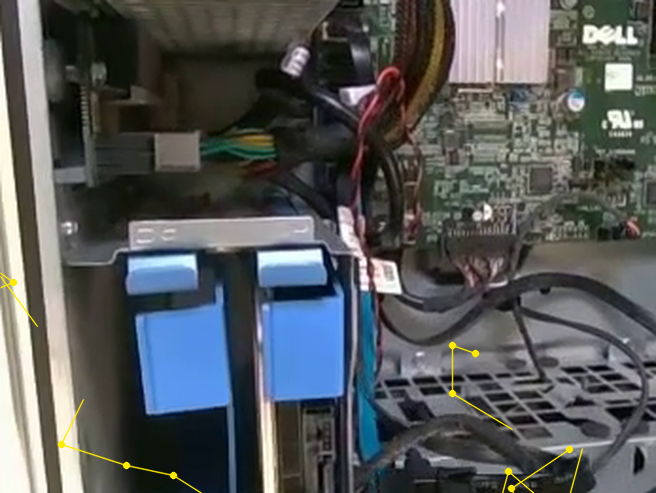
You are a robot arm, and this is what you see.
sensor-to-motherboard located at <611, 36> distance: 32.8 centimetres.
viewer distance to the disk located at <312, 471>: 19.6 centimetres.
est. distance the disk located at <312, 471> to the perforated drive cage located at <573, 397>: 16.1 centimetres.
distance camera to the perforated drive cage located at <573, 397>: 31.4 centimetres.
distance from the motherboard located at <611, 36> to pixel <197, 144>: 20.0 centimetres.
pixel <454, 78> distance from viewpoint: 31.5 centimetres.
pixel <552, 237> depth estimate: 34.1 centimetres.
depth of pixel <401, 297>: 33.1 centimetres.
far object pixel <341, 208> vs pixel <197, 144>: Pixel <341, 208>.
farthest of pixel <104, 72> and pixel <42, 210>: Pixel <104, 72>.
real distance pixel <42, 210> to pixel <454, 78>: 19.9 centimetres.
